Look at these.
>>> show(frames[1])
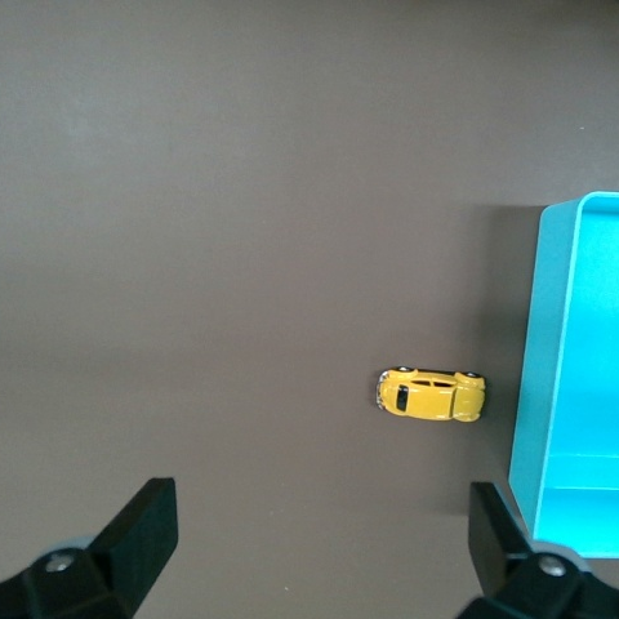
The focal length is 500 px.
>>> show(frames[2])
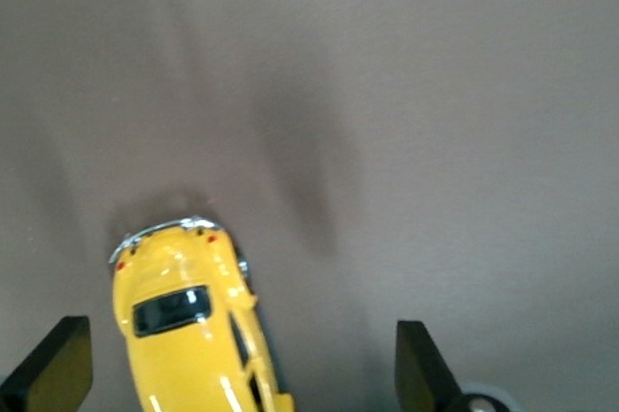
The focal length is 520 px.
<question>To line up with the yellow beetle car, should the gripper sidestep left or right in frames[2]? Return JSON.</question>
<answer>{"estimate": "left"}</answer>
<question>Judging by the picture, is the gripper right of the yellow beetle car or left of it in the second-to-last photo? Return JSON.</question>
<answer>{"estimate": "left"}</answer>
